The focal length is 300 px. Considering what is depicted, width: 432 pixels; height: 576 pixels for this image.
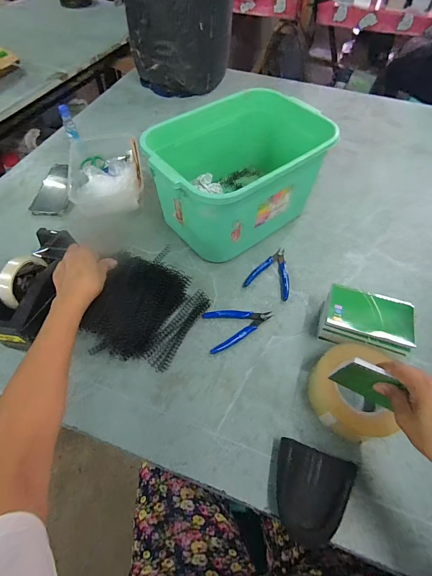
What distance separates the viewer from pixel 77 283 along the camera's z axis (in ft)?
1.385

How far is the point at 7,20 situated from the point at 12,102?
2.597 ft

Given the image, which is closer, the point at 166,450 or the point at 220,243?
the point at 166,450

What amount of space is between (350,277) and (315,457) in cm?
34.5

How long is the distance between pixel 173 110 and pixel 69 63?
1.123 meters

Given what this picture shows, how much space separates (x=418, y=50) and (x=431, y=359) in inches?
94.42

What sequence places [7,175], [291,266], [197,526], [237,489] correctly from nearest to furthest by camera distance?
[237,489] → [197,526] → [291,266] → [7,175]

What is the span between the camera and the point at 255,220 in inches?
22.45

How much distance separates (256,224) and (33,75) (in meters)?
1.547

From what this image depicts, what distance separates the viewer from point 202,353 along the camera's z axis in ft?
1.674

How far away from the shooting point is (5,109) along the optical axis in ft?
4.259

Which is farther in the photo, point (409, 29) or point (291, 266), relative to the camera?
point (409, 29)

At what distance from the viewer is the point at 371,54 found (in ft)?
7.167

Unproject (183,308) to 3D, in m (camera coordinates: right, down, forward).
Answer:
(-0.060, 0.038, 0.557)

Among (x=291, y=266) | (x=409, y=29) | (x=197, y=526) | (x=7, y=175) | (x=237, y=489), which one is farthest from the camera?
(x=409, y=29)

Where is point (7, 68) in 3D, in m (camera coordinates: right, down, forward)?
(-0.930, -0.978, 1.342)

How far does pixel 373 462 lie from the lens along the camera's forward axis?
0.434 meters

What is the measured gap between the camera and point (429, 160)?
0.849 meters

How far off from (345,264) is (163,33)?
0.854 meters

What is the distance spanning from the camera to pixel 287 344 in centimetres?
52.6

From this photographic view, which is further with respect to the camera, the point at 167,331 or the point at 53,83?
the point at 53,83

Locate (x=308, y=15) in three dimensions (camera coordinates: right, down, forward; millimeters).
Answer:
(505, -1481, 1637)

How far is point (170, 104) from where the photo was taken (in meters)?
1.017
